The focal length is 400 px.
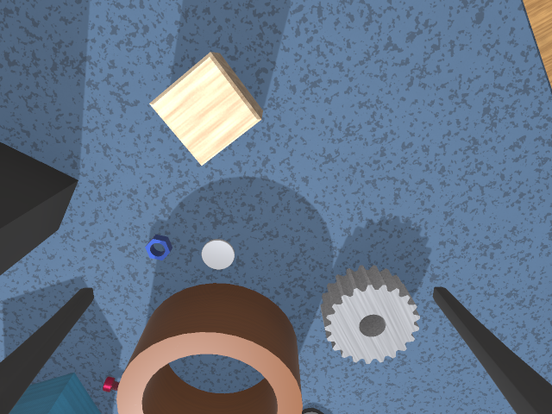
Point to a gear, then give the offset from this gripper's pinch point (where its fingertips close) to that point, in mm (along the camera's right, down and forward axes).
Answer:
(364, 301), offset (54, 28, 107)

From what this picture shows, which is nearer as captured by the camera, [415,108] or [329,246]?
[415,108]

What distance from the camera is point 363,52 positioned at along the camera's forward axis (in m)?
0.20

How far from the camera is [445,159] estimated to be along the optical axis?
223 millimetres

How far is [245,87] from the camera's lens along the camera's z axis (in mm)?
205

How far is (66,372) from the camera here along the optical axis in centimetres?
27.3

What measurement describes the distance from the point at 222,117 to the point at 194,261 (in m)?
0.10

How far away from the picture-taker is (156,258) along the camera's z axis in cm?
23.5

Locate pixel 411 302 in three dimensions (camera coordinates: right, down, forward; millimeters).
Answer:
(79, 56, 231)

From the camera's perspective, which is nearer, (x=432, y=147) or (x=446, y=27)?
(x=446, y=27)

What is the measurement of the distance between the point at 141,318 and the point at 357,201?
0.516 ft

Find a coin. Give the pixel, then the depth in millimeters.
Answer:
(217,254), 240 millimeters

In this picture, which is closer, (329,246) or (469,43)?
(469,43)

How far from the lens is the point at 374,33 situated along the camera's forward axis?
0.20 metres

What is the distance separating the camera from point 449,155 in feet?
0.73

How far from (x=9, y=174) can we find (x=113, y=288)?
91mm

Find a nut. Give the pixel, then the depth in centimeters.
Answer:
(156, 253), 23.8 centimeters

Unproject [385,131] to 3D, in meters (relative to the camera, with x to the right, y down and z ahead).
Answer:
(0.060, -0.041, 0.217)

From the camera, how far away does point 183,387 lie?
0.27m

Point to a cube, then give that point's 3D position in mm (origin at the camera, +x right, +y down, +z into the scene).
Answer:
(208, 107), at (-30, -44, 177)

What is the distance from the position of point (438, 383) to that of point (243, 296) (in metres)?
0.16
